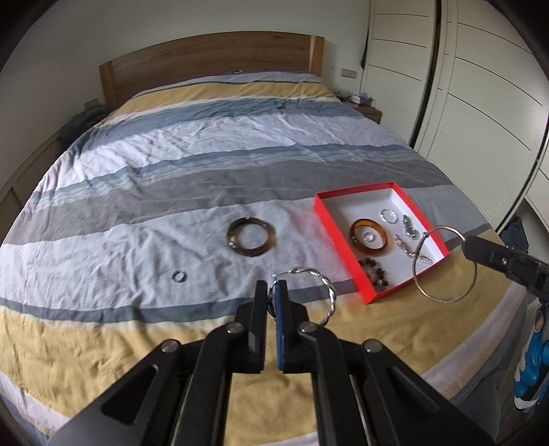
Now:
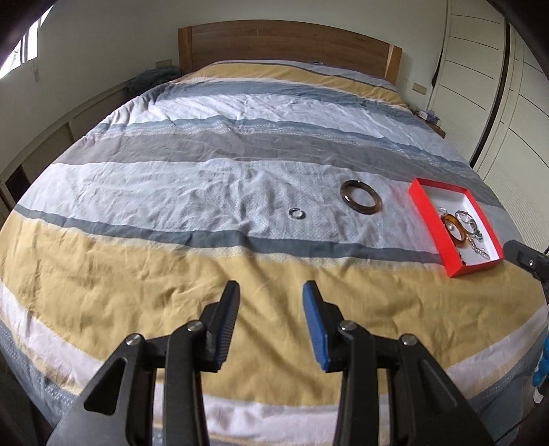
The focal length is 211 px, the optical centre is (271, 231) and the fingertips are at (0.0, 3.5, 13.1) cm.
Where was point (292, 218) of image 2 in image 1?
[175, 282]
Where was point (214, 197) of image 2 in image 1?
[114, 271]
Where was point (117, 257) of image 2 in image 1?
[60, 339]
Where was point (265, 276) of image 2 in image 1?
[154, 345]
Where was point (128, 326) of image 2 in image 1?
[80, 392]
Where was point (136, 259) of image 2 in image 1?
[72, 339]
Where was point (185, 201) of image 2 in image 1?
[94, 280]
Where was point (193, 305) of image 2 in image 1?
[111, 374]
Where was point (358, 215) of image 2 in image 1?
[245, 260]
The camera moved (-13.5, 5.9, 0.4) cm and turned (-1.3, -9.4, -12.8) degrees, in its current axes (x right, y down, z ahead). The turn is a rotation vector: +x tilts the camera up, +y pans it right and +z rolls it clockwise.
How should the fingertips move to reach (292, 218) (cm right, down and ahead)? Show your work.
In image 1: (175, 282)
Lens distortion: too large to triangulate
Estimated depth ≈ 29.7 cm
Right of the camera = (x - centre x) × depth / focal length = (292 - 271) × 29.7 / 211 = 3.0 cm
Down from the camera = (y - centre y) × depth / focal length = (218 - 231) × 29.7 / 211 = -1.8 cm
Offset = (right, down, depth) - fingertips = (3.0, -1.8, 29.7) - (0.0, 3.5, 13.1) = (3.0, -5.3, 16.6) cm
Between the fingers? no
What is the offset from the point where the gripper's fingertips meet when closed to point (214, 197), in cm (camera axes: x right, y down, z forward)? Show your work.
In image 1: (114, 271)
Lens distortion: too large to triangulate
Estimated depth ≈ 31.3 cm
Right of the camera ≈ -8.8 cm
Down from the camera ≈ -5.2 cm
Offset = (right, down, depth) - fingertips = (-8.8, -5.2, 31.3) - (0.0, 3.5, 13.1) = (-8.8, -8.7, 18.2) cm
Between the fingers? no
